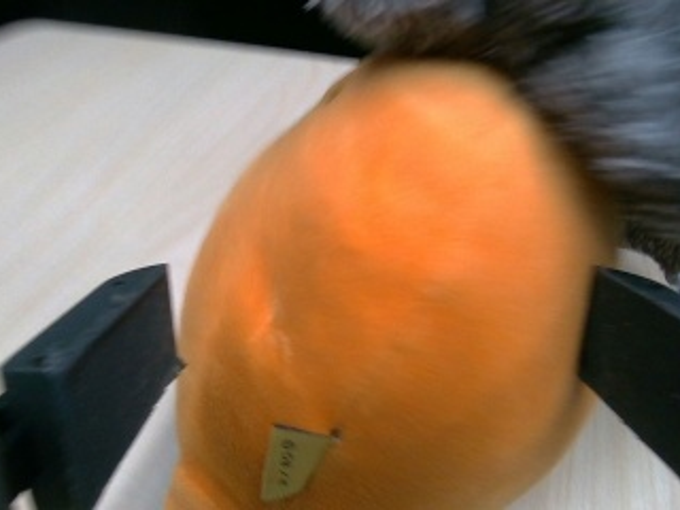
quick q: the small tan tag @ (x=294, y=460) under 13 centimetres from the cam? yes
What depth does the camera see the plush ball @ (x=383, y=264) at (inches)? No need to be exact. Its depth is about 3 inches.
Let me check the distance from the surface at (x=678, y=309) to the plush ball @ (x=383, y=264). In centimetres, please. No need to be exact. Around 5 centimetres.
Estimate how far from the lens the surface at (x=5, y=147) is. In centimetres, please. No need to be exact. 31 centimetres.
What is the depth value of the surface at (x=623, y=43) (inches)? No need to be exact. 3 inches, roughly.
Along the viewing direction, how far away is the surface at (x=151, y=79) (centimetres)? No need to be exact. It's roughly 39 centimetres from the lens.
